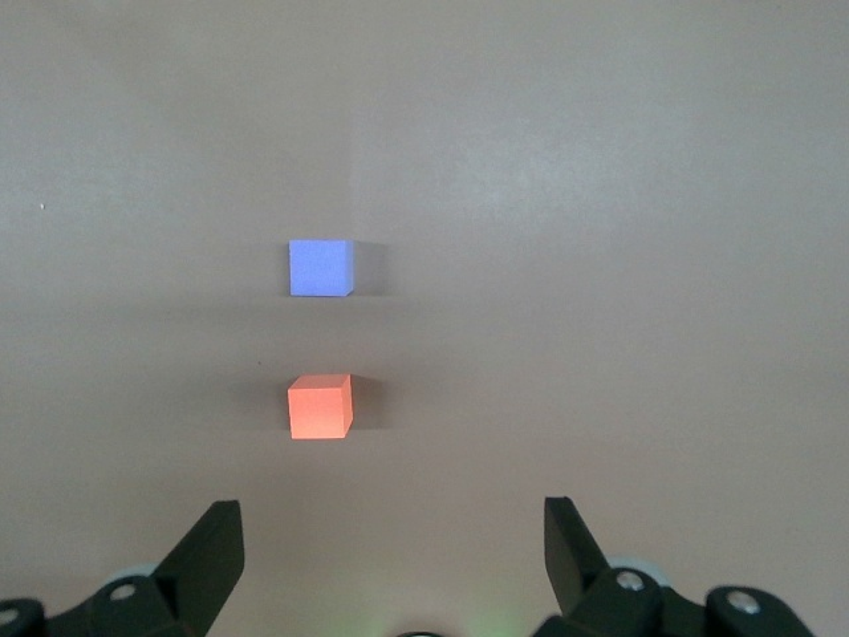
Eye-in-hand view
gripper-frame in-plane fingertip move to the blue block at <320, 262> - 3.9 in to the left, then 3.0 in up.
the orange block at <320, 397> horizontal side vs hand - Left.
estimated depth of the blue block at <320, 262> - 21.6 in.
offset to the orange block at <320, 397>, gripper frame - 4.2 in to the left, then 3.0 in down, then 16.3 in forward.
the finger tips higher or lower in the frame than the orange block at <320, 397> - Lower.
